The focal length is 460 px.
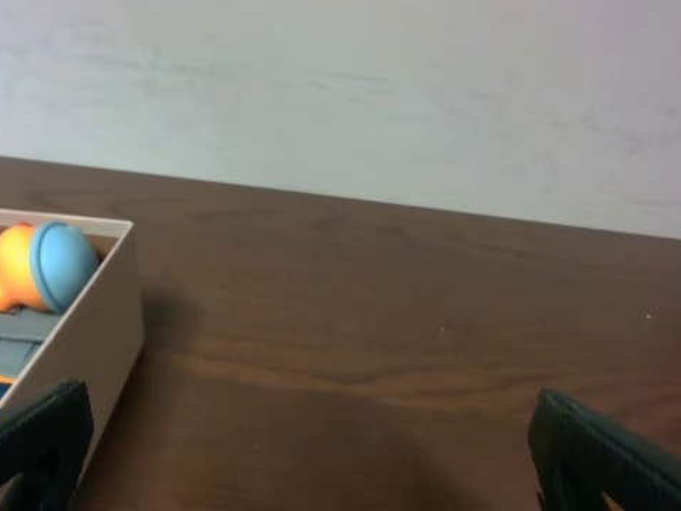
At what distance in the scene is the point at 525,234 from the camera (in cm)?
59.8

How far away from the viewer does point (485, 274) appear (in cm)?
50.0

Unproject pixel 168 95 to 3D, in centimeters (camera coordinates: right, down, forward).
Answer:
(-21.0, -19.4, 54.3)

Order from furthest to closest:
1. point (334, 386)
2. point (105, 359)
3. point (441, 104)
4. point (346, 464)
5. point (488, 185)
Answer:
1. point (488, 185)
2. point (441, 104)
3. point (334, 386)
4. point (346, 464)
5. point (105, 359)

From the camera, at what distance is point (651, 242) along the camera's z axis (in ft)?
2.083

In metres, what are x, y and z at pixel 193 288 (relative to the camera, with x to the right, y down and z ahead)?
(-0.132, 0.030, 0.403)

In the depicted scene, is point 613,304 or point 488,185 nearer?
point 613,304

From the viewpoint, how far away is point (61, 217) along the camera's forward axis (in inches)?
11.01

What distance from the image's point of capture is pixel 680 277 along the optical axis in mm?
558

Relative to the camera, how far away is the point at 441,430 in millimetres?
313

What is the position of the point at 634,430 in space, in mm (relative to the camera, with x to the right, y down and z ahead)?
(207, 124, 341)

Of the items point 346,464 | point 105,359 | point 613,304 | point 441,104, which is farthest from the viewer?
point 441,104

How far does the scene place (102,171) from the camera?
58.6cm

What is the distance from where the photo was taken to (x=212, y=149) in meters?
0.579

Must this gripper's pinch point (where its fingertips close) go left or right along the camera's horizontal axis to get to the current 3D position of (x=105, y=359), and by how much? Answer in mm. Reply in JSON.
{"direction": "left", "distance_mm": 128}

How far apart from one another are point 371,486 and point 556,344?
229 mm

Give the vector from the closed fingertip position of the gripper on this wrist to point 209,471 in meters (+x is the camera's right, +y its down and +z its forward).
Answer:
(-0.068, 0.090, 0.165)

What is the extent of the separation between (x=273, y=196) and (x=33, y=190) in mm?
286

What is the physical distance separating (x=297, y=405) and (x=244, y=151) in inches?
14.50

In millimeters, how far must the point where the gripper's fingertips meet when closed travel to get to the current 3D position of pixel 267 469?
199

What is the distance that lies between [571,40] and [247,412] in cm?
51.1

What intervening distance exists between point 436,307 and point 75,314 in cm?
31.2

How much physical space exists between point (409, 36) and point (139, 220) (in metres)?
0.361

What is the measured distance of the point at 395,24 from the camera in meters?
0.508

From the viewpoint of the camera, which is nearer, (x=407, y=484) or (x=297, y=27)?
(x=407, y=484)

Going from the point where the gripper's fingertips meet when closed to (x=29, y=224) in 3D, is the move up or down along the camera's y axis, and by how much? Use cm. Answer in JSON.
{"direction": "up", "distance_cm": 5.3}

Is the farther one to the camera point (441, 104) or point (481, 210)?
point (481, 210)
